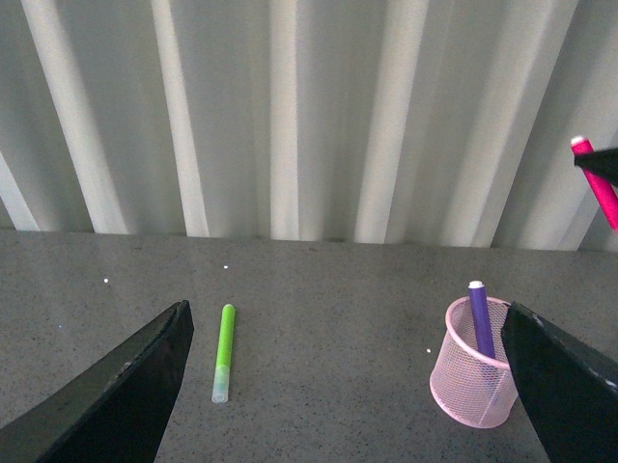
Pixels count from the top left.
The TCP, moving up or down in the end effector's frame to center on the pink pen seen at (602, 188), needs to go 52 millimeters down.
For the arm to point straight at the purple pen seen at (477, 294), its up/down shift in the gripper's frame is 168 millimeters down.
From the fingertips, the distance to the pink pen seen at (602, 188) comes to 316 millimeters.
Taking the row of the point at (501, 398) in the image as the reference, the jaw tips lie above it.
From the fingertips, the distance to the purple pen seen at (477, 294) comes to 317 millimeters.
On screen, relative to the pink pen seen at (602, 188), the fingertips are lower.
